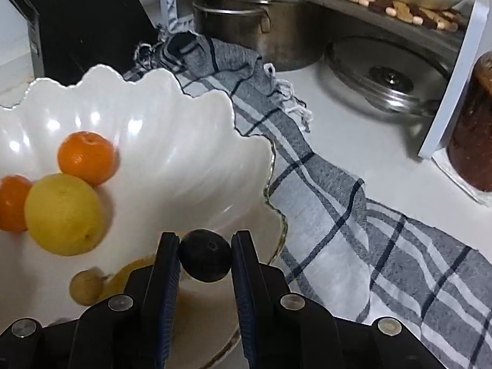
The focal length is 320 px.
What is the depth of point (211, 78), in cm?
36.4
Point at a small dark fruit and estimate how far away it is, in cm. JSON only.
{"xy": [205, 256], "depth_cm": 11.5}
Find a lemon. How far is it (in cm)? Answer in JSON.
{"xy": [64, 214], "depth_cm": 18.6}
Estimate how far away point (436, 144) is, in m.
0.240
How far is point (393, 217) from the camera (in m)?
0.216
